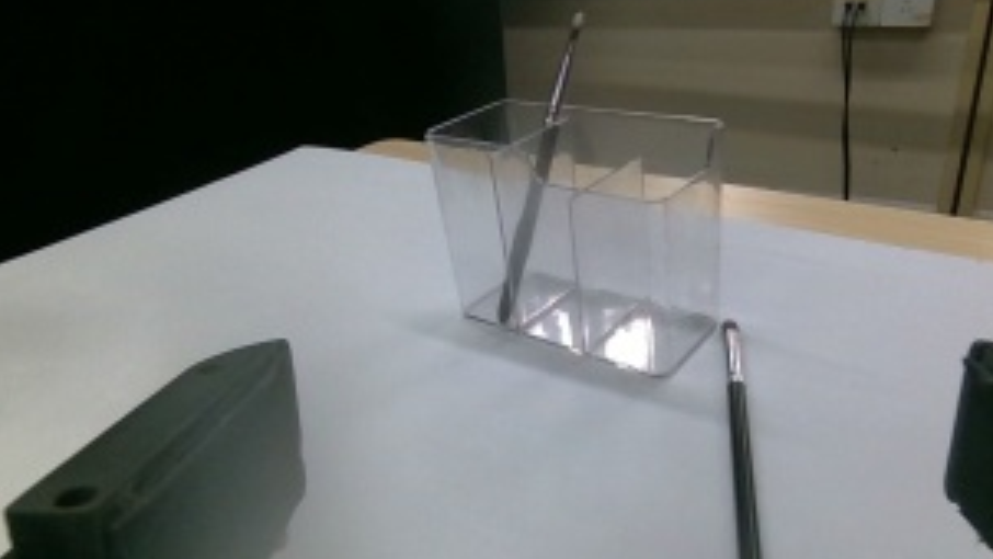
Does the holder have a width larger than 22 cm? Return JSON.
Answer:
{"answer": false}
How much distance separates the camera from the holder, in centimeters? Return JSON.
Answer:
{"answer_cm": 30.0}
